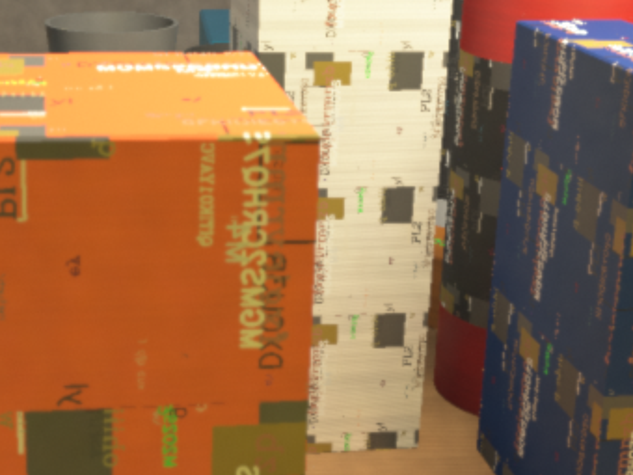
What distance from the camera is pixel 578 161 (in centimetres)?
41.5

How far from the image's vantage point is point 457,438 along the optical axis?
0.524 m

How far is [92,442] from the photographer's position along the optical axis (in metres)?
0.254

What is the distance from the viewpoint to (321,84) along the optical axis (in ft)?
1.500

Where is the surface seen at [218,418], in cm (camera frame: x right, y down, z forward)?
(-2.0, 3.7, 25.8)

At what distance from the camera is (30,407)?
0.818 feet

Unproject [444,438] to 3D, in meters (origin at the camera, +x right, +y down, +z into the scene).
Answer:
(0.052, 0.082, 0.524)

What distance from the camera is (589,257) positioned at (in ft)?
1.341

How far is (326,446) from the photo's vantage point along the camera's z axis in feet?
1.657

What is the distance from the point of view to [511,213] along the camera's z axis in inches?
18.56

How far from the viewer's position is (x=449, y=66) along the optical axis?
2.240 ft
